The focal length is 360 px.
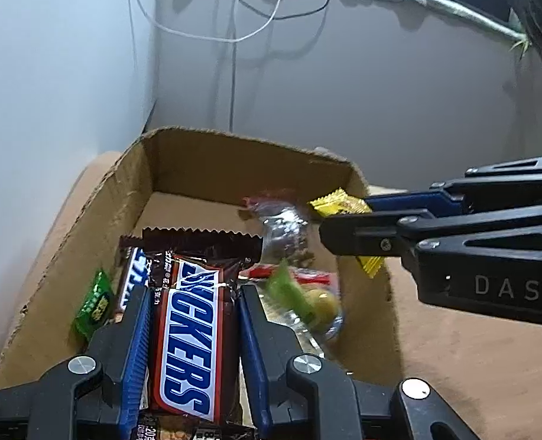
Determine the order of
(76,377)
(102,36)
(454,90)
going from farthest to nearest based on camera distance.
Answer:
1. (454,90)
2. (102,36)
3. (76,377)

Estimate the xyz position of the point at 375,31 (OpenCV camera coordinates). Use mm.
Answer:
(225, -366, 636)

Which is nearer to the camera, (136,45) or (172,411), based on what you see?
(172,411)

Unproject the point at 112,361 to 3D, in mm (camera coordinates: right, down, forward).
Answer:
(-37, 35, 77)

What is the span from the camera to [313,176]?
0.918 ft

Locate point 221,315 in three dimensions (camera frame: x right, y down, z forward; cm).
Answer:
(-1.4, 2.9, 10.6)

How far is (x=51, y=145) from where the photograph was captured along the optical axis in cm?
24.1

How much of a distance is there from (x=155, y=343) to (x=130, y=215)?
0.553 ft

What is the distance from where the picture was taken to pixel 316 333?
219mm

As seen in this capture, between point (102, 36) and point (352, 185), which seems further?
point (102, 36)

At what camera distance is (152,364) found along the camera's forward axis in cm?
9.3

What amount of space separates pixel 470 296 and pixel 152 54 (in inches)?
25.42

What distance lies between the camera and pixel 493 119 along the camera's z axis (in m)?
0.779

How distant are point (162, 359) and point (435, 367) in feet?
0.693

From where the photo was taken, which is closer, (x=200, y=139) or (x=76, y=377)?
(x=76, y=377)

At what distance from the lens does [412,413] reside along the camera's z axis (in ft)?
0.220

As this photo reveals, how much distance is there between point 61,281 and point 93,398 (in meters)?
0.114

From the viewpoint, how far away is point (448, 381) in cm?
21.9

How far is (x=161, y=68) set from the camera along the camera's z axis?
2.151 ft

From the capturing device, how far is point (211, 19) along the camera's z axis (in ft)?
1.967

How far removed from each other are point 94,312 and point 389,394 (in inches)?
6.57

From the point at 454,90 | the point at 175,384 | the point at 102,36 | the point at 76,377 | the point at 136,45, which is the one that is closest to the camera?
the point at 76,377

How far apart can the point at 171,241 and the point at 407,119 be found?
30.38 inches
